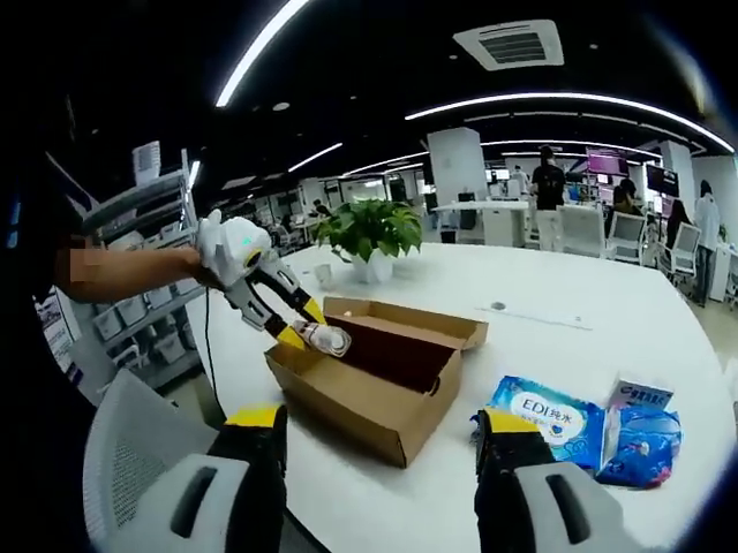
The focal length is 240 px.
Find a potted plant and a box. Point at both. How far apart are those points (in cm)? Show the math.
Potted plant: at (370, 229), depth ≈ 75.4 cm
Box: at (388, 392), depth ≈ 38.0 cm
Gap across the image ≈ 37.2 cm
Depth gap = 75.4 − 38.0 = 37.4 cm
Total distance = √(gap across the image² + depth gap²) = √(37.2² + 37.4²) = 52.8 cm
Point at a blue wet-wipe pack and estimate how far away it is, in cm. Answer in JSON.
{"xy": [570, 423], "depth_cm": 20.3}
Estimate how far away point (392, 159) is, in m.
5.38
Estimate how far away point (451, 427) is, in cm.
29.3
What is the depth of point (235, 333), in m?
0.69
